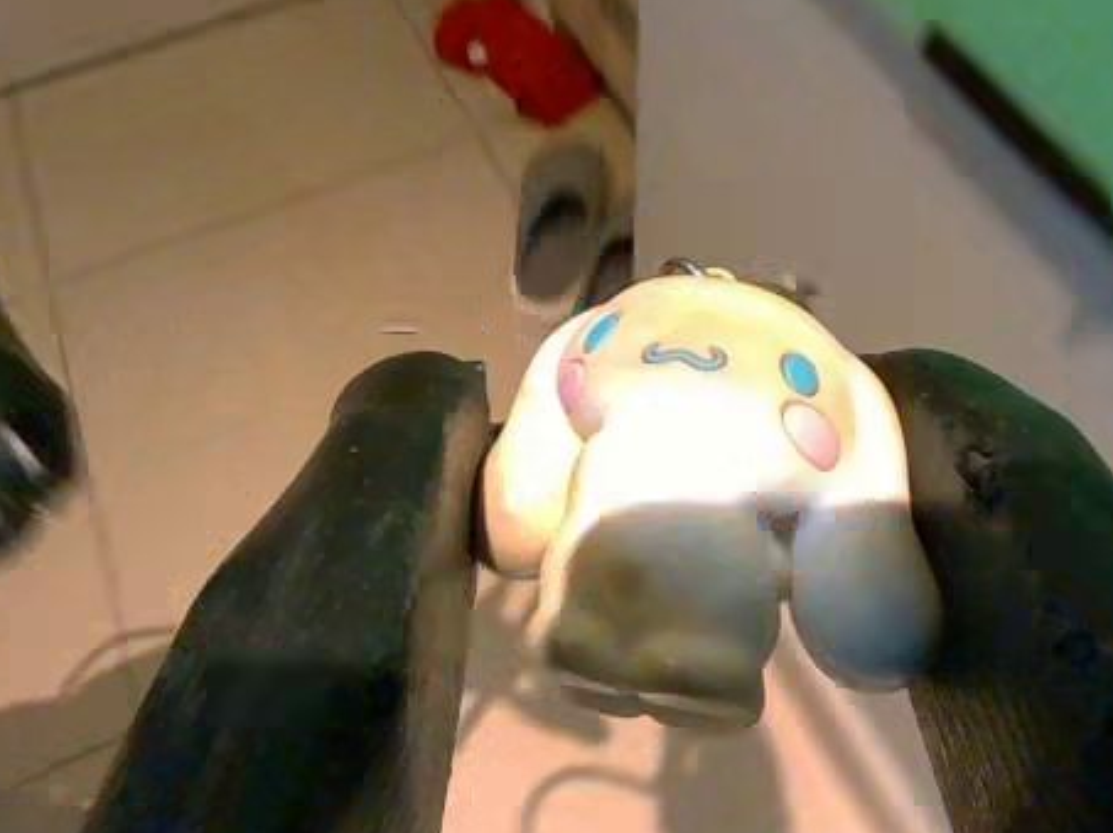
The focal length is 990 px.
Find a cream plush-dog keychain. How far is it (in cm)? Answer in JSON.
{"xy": [694, 468], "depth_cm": 7.3}
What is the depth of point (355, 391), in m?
0.086
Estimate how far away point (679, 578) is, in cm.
7.0
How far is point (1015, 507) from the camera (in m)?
0.068
